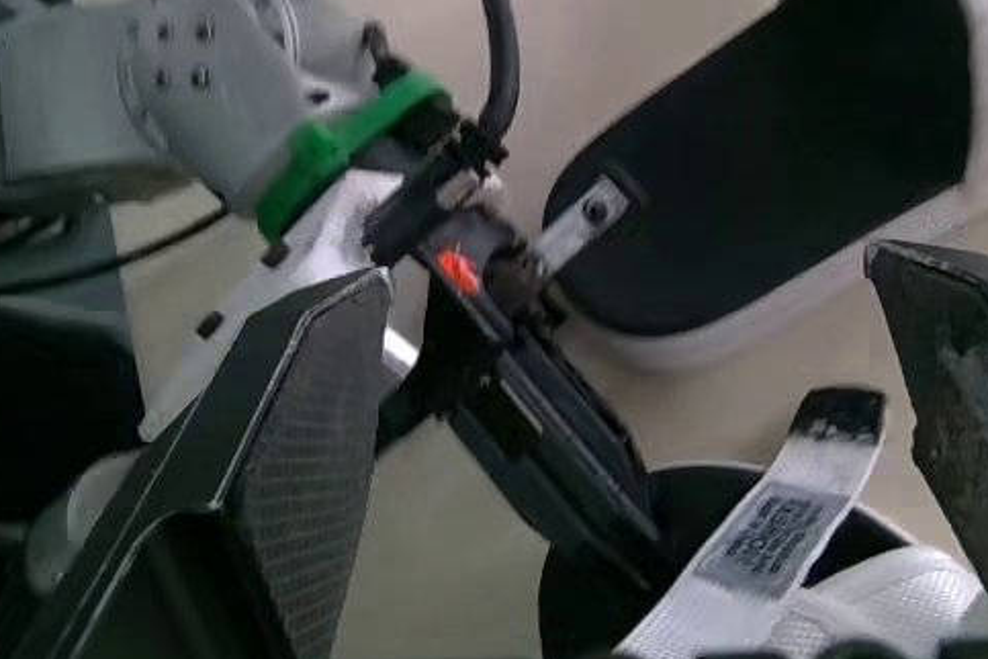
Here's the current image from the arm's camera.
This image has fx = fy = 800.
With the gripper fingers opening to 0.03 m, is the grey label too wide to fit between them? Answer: no
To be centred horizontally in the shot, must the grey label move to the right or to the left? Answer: left
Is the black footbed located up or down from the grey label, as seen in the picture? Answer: up
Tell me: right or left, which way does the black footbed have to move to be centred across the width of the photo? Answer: left
